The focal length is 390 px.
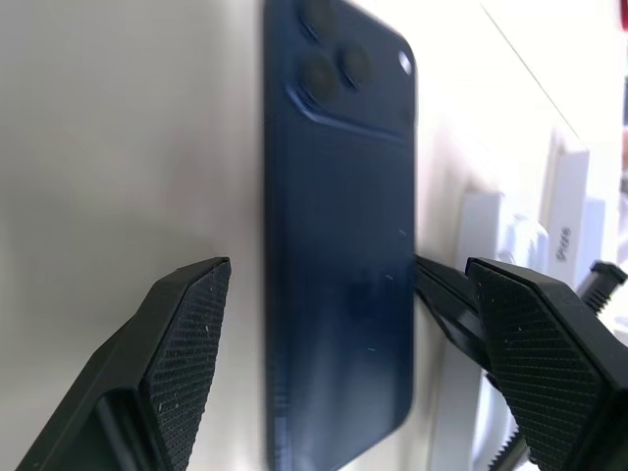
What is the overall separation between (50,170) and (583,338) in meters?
0.103

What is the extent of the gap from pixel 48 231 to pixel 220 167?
0.043 metres

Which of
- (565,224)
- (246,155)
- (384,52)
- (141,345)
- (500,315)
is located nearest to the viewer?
(141,345)

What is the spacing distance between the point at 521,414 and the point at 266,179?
0.086 metres

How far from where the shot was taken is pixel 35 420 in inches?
2.98

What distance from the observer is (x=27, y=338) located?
7.4 cm

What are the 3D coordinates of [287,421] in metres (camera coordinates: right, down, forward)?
(-0.009, 0.057, 0.117)

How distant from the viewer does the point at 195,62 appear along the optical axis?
0.097 m

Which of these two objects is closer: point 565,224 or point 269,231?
point 269,231

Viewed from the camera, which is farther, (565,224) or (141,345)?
(565,224)

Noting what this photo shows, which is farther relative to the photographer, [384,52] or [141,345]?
[384,52]

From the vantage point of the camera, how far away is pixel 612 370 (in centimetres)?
5.8

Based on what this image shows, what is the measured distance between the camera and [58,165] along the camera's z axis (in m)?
0.077

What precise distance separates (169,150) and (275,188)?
33 mm

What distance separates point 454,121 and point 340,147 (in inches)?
3.94

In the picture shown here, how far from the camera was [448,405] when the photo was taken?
192 millimetres

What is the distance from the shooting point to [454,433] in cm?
18.9

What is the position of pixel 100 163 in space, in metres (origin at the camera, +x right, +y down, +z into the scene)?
(-0.046, -0.016, 0.083)

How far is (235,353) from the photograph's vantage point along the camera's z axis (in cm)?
10.6

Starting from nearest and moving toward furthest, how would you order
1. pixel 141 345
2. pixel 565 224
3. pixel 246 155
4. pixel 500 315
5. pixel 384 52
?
pixel 141 345 → pixel 500 315 → pixel 246 155 → pixel 384 52 → pixel 565 224

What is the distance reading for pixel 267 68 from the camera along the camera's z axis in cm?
11.1

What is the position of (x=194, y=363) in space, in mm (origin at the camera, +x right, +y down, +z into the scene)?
(-23, 25, 75)

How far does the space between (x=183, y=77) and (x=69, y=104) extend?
0.028 metres
